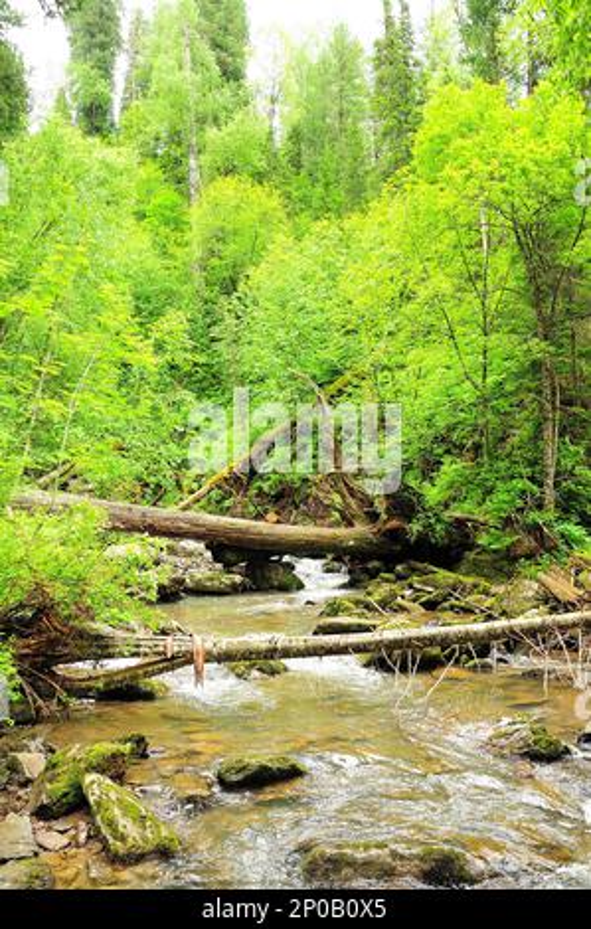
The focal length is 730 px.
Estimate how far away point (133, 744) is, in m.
6.06
